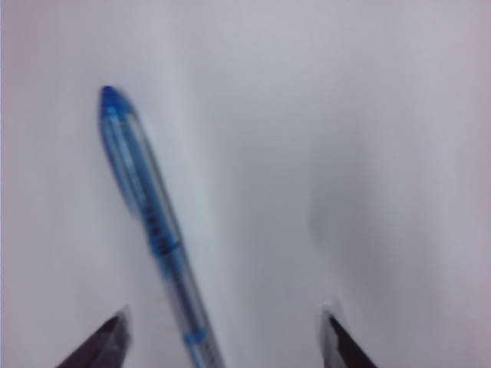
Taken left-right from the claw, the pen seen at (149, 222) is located 1.3 inches left.
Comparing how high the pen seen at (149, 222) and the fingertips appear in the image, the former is higher.
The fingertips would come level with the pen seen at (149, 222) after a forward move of 1.9 inches.
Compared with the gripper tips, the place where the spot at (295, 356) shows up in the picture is lower.
